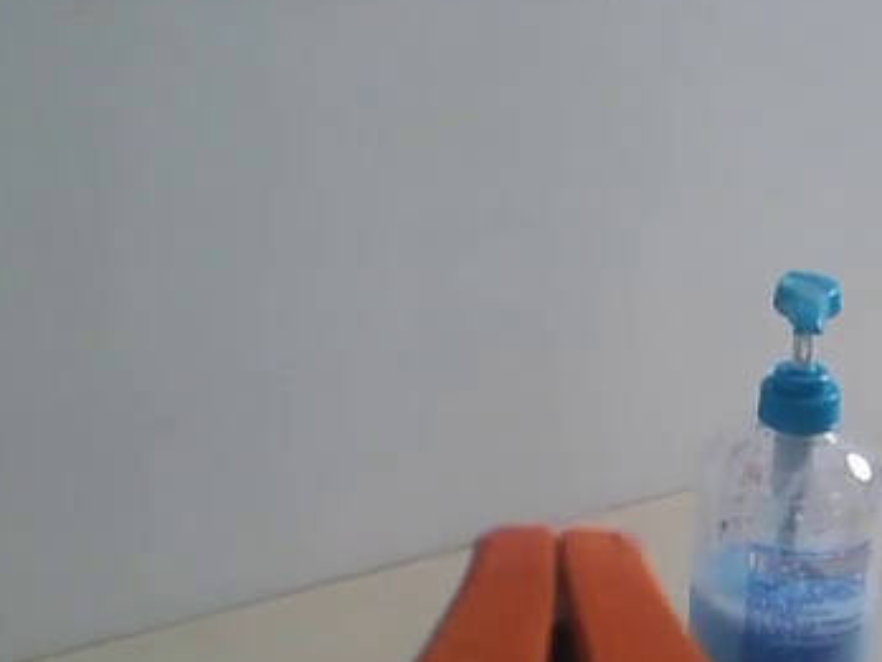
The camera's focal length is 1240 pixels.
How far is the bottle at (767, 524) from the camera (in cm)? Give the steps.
Actual size ~ 7.8 cm
Edges: (700, 517), (879, 537)
Size in pixels = sqrt((879 - 700)**2 + (537 - 517)**2) = 180 px
Distance from the camera = focal length * actual size / size in pixels = 1240 * 7.8 / 180 = 53.7 cm
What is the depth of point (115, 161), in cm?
62.6
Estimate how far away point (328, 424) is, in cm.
73.3
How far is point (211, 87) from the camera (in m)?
0.64
